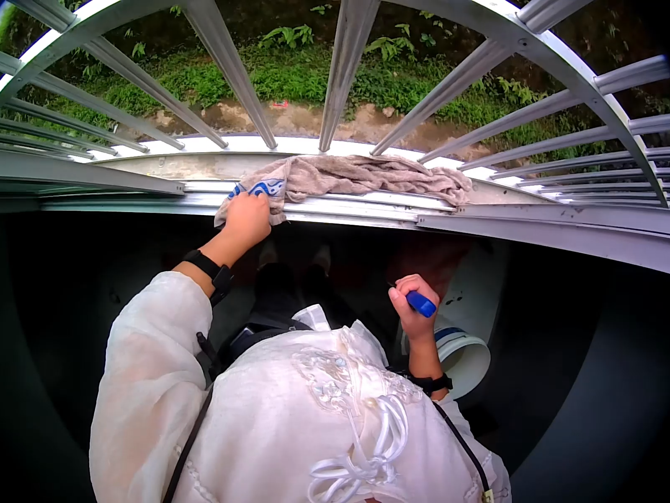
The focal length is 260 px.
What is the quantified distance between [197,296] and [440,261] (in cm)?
108.7

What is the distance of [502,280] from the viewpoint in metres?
1.179

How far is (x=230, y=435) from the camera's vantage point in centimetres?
13.9

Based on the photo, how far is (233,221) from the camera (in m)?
0.371

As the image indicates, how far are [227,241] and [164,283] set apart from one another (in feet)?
0.379

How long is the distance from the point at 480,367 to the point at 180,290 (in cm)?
121.4

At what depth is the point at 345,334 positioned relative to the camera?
0.356m

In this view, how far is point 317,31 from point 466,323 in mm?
2336

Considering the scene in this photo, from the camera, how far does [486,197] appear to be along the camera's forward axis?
574 mm

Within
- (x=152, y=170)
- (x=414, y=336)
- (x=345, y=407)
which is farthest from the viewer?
(x=152, y=170)

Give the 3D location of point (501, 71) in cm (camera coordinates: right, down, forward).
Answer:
(153.9, -156.5, 149.9)

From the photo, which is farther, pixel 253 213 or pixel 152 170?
pixel 152 170

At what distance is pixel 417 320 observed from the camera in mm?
354

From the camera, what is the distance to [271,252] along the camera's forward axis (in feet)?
3.971

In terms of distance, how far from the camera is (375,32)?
152.9 centimetres

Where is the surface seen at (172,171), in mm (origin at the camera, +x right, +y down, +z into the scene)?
(-370, -181, 482)

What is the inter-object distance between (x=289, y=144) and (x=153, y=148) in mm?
328

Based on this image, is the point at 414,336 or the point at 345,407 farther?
the point at 414,336

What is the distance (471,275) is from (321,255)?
766mm

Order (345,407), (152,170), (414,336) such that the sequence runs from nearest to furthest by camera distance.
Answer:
(345,407) < (414,336) < (152,170)

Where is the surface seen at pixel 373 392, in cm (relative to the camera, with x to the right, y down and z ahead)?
(3.9, 13.7, 22.1)

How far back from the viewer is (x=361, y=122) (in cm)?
185.7
